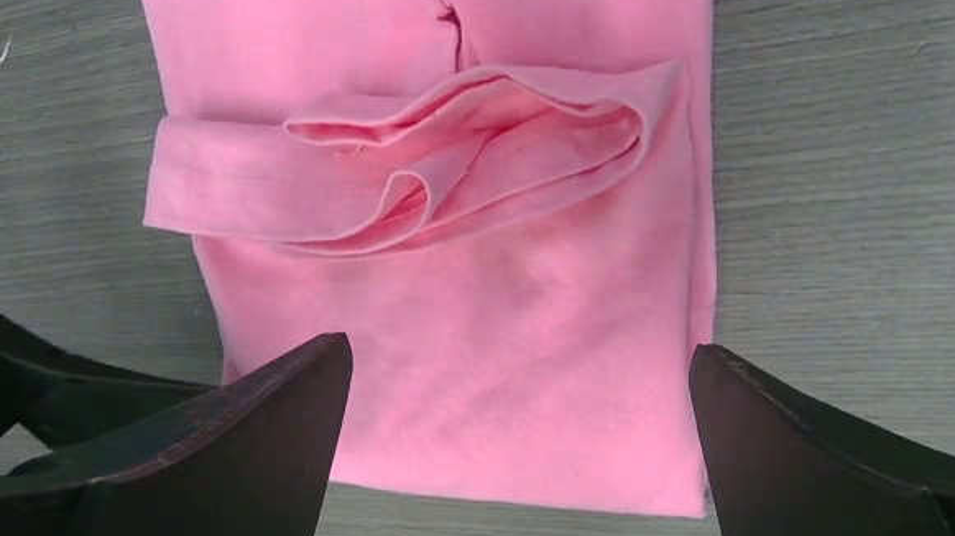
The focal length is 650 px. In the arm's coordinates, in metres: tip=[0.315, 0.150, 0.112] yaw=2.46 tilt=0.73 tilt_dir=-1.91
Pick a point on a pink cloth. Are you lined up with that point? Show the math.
Pink cloth: at (433, 152)
Spot straight below the gripper: (589, 286)
Error right in the image ~ -0.043 m
Error up in the image ~ 0.046 m
Image right, in the arm's axes = (cos(yaw), sin(yaw)) = (cos(2.46), sin(2.46)) = (-0.777, 0.630)
Image up, in the arm's axes = (-sin(yaw), cos(yaw)) = (-0.630, -0.777)
Move = error right * image right + error up * image up = -0.043 * (-0.777, 0.630) + 0.046 * (-0.630, -0.777) = (0.004, -0.063) m
Target = tip + move = (0.315, 0.150) + (0.004, -0.063) = (0.319, 0.087) m
Distance to move = sqrt(0.004**2 + (-0.063)**2) = 0.063 m
Lined up (within 0.02 m)? 0.063 >= 0.02, so no
